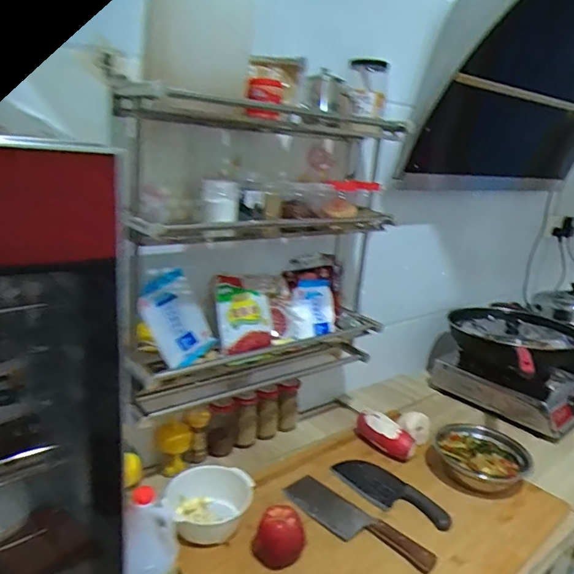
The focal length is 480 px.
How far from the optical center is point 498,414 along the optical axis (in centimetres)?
126.3

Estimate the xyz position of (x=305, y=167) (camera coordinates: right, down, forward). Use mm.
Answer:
(39, -262, 1046)

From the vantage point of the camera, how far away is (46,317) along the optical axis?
53.8 centimetres

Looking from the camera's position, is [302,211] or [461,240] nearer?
[302,211]

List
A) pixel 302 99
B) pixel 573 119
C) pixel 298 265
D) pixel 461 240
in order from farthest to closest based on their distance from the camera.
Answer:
pixel 573 119 → pixel 461 240 → pixel 298 265 → pixel 302 99

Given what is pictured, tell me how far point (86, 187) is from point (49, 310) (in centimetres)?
15.2

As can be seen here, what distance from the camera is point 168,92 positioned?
68.7cm

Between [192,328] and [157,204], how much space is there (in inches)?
9.20

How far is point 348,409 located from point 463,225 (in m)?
0.76

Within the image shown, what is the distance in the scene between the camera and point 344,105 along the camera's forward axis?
0.95 m

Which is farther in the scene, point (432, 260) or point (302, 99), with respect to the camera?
point (432, 260)

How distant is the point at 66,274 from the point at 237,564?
54.9 centimetres

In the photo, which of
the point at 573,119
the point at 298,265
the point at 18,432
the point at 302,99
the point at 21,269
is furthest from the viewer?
the point at 573,119

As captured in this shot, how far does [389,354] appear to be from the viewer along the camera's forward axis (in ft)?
5.63

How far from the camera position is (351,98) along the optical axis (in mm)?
952

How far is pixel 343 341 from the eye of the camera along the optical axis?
1163mm

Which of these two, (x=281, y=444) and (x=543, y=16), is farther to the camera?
(x=543, y=16)

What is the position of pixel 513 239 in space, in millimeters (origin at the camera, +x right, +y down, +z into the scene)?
(794, -167, 1680)

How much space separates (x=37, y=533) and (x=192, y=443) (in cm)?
34.9

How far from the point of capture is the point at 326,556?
2.565ft

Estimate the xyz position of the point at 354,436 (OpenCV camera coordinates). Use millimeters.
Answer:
(156, 346, 1106)

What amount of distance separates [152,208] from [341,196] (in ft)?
1.22

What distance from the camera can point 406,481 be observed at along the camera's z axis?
94.6 cm
